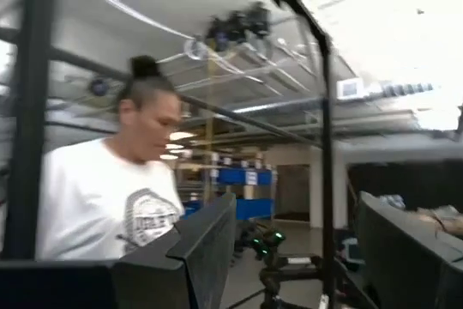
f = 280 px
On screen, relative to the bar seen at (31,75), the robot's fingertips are lower.
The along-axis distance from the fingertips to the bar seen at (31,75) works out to 19.2cm.
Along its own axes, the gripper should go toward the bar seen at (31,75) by 25.5cm to the left and 3.4cm up.
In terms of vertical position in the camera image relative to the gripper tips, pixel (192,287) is further down.
